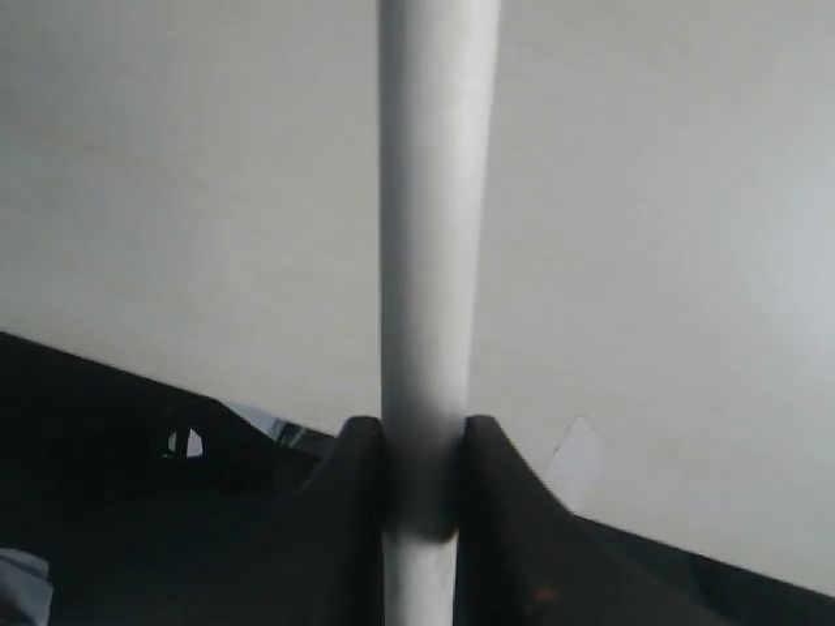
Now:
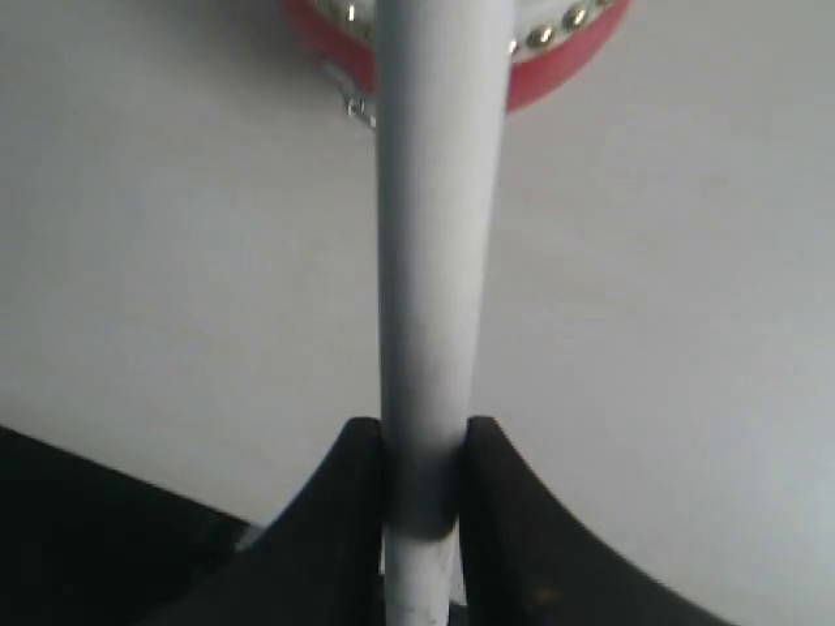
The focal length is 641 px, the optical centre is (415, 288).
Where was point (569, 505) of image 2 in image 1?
[608, 364]
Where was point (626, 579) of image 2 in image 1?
on the gripper
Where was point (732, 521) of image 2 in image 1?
[822, 381]
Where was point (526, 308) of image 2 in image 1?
[573, 92]
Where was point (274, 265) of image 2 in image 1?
[165, 21]
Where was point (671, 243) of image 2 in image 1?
out of view
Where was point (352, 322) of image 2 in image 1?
[301, 118]
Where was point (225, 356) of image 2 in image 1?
[113, 170]
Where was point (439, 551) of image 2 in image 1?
moved
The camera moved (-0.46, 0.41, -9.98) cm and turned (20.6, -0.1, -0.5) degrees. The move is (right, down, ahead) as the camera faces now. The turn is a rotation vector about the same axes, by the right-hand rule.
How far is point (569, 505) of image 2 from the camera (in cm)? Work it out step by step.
Match in image 1: (608, 364)
Lens distortion: small
Without the rotation = (608, 364) rotated by (-20.6, 0.1, 0.5) degrees = (630, 622)
Parallax in y = 622 - 505 = 117 px
Pixels from centre = 622 - 288 = 334 px
Depth = (focal length * move down - pixels from centre * move ahead) / parallax = (641 * 0.41 - 334 * (-9.98)) / 117 = (262.81 - (-3333.32)) / 117 = 3596.13 / 117 = 30.7 cm
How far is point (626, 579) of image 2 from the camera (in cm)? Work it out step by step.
Match in image 1: it moves with the camera, so can't triangulate
Depth by eye ≈ 6.9 cm
